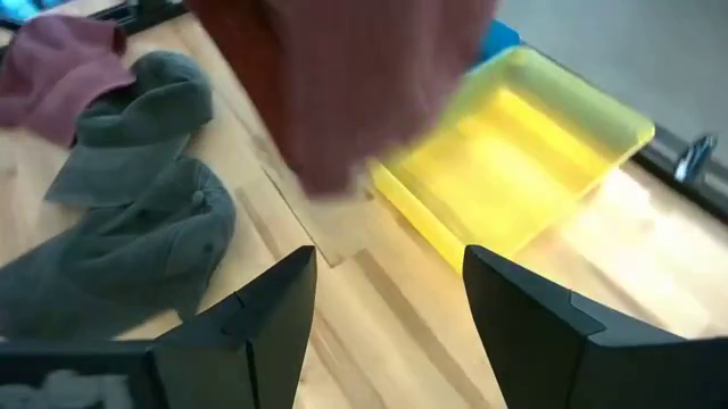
(1) Which way should the yellow bin at (535, 134) slide to get closer to the centre of the photo, right or left? Format: JSON
Solution: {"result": "left"}
(2) Where would the grey hat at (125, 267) land, top or bottom, once the image is given a quarter-turn counterclockwise? Format: JSON
Solution: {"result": "bottom"}
